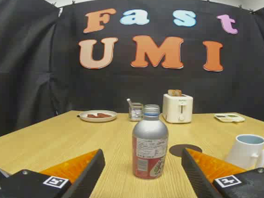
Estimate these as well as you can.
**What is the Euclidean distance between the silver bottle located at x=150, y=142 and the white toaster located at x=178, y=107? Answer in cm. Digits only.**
45.2

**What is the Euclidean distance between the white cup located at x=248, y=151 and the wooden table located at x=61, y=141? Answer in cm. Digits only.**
50.3

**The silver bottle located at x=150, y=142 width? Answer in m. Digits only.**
0.058

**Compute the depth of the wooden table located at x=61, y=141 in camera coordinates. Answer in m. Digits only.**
0.423

